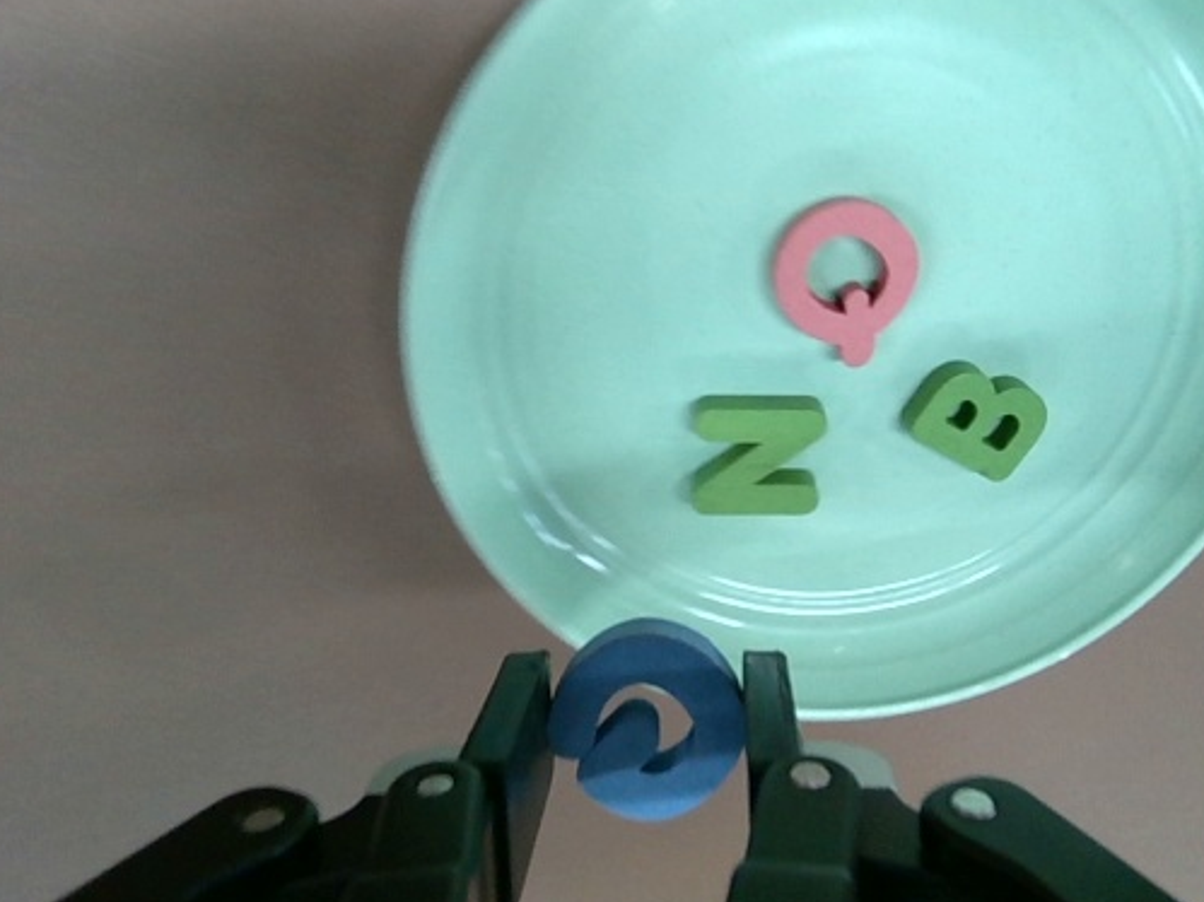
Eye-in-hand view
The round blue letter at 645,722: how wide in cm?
3.2
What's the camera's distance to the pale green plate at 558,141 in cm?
19.2
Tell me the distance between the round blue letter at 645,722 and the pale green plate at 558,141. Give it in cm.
11.4
